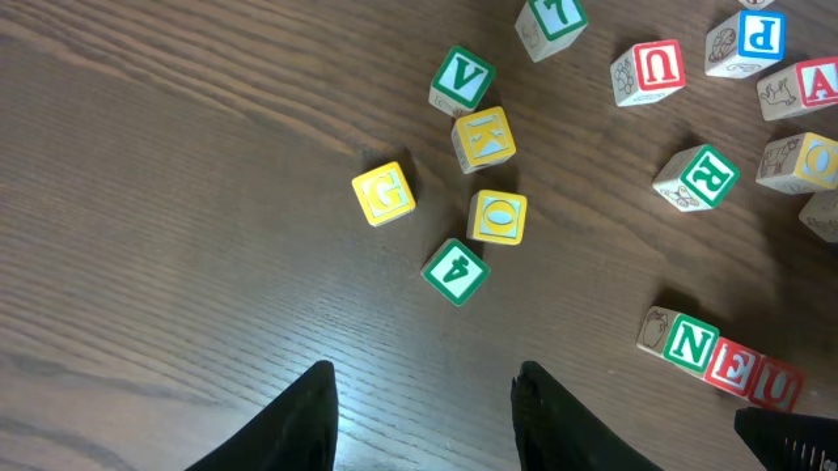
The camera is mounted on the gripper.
If the yellow block near (382, 190) were nudged slightly to the left from the camera's view, would the yellow block near (382, 190) and the red-faced cube near (778, 385) end up closer together or further apart?
Answer: Further apart
If the yellow block near (382, 190) and the red-faced cube near (778, 385) traded places in a tray, with the yellow block near (382, 190) moving to where the red-faced cube near (778, 385) is, which way in the image would the yellow block near (382, 190) move, right or left?
Answer: Right
